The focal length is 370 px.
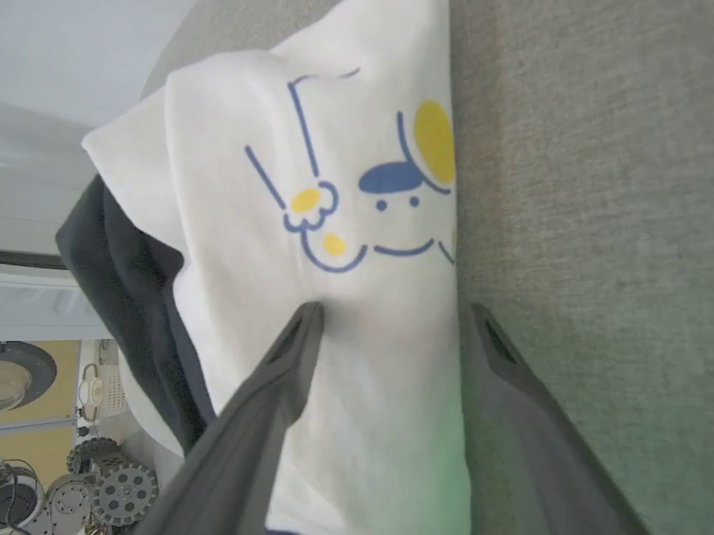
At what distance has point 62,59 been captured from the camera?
0.698 meters

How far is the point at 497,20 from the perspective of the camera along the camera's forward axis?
115 millimetres

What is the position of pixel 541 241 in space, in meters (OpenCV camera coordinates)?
(0.053, -0.007, 0.101)

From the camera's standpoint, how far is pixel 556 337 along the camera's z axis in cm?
9.7

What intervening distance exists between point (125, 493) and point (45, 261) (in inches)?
33.63

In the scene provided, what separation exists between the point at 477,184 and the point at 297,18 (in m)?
0.154

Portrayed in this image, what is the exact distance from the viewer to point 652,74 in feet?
0.274

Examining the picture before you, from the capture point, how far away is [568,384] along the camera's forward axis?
9.4 centimetres

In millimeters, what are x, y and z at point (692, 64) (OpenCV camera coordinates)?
(81, -49, 78)

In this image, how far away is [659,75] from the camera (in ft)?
0.271

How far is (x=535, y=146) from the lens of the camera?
0.103 meters

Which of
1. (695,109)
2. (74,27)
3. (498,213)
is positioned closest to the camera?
(695,109)

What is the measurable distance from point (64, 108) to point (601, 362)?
3.633 feet

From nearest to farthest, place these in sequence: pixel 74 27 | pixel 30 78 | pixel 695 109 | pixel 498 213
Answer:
1. pixel 695 109
2. pixel 498 213
3. pixel 74 27
4. pixel 30 78

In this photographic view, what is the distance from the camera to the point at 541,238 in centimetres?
10.1

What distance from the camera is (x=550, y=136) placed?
0.101 meters

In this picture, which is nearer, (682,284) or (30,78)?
(682,284)

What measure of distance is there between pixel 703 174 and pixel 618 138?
0.021 metres

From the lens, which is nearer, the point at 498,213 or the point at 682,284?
the point at 682,284

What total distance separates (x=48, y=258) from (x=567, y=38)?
104.5cm

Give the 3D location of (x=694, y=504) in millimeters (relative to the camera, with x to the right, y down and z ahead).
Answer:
(77, 55, 74)

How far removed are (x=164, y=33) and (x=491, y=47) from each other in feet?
2.382
